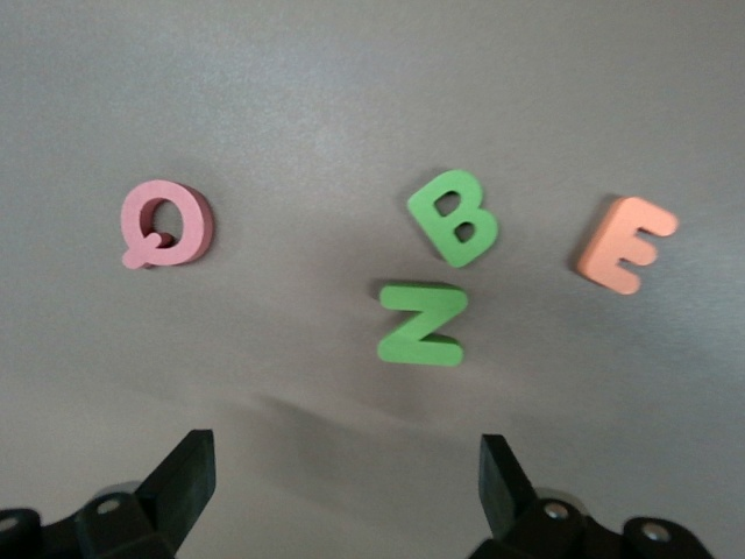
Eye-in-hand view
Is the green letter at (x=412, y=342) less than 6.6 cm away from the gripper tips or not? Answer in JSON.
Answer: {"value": true}
